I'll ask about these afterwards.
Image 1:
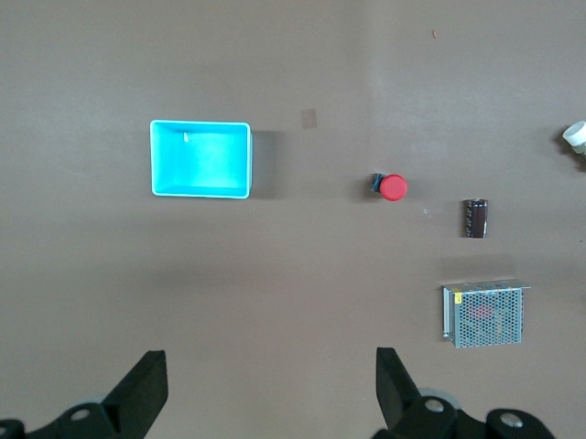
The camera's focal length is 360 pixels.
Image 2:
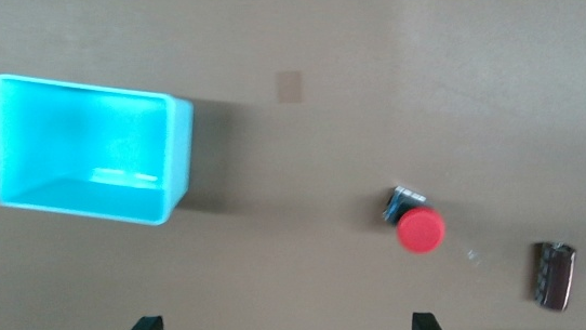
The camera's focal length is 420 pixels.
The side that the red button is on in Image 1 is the right.
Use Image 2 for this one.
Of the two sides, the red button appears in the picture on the right.
